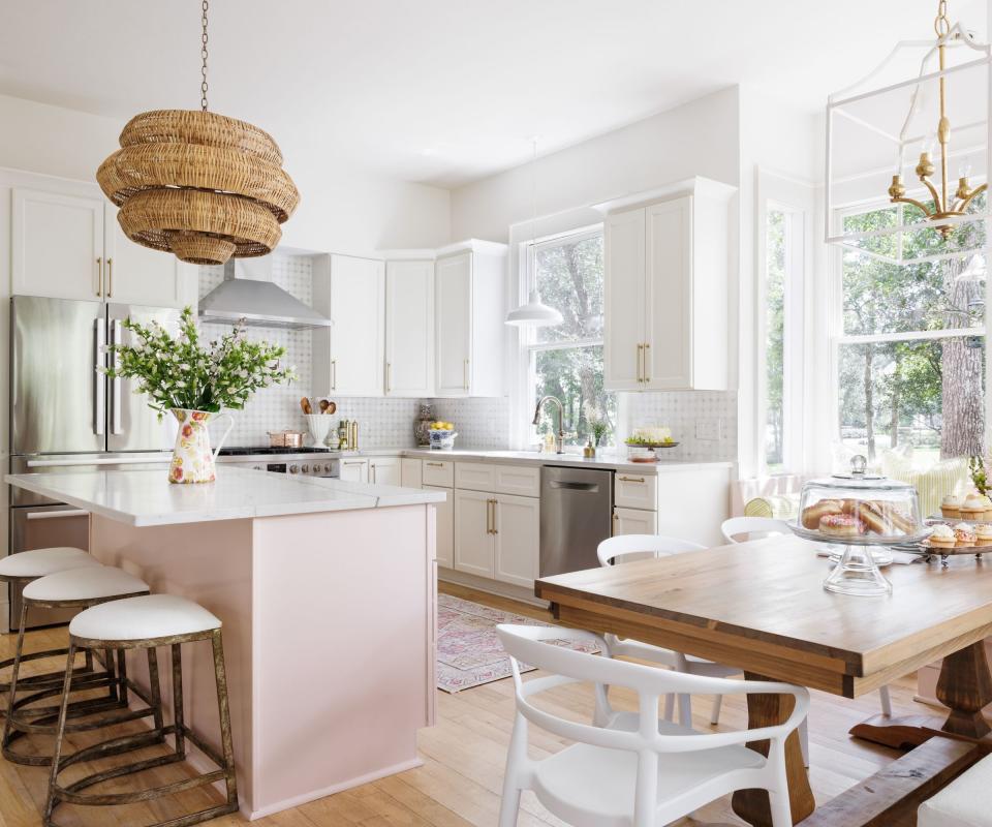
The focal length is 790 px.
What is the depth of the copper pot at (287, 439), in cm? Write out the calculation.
Endpoints: (267, 437), (303, 439)
True size: about 25.5 cm
Apparent size = sqrt((303 - 267)^2 + (439 - 437)^2) = 36 px
Depth = focal length * true size / apparent size = 790 * 25.5 / 36 = 559.6 cm
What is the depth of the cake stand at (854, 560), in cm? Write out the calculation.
Endpoints: (792, 528), (926, 534)
True size: about 32.1 cm
Apparent size = sqrt((926 - 792)^2 + (534 - 528)^2) = 134 px
Depth = focal length * true size / apparent size = 790 * 32.1 / 134 = 189.2 cm
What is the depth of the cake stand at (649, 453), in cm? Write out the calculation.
Endpoints: (627, 445), (678, 444)
True size: about 29.4 cm
Apparent size = sqrt((678 - 627)^2 + (445 - 444)^2) = 51 px
Depth = focal length * true size / apparent size = 790 * 29.4 / 51 = 455.4 cm
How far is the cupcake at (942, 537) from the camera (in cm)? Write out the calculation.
Endpoints: (927, 538), (956, 538)
True size: about 8.4 cm
Apparent size = 956 - 927 = 29 px
Depth = focal length * true size / apparent size = 790 * 8.4 / 29 = 228.8 cm
